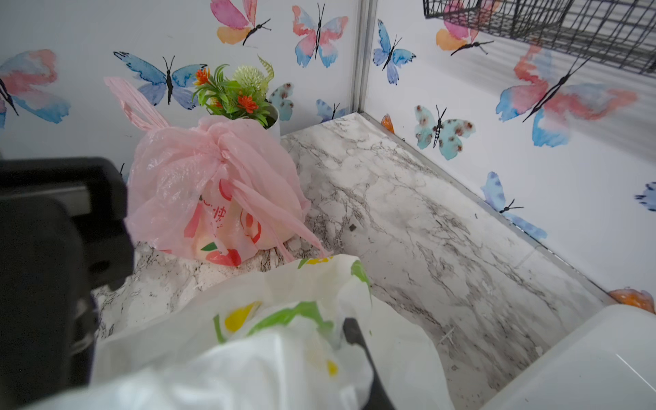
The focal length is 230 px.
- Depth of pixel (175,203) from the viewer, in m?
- about 0.266 m
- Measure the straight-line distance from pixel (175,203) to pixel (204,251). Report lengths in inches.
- about 3.1 in
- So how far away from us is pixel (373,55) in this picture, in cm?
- about 59.7 cm
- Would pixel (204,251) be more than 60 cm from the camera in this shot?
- no
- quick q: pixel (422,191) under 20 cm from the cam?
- no
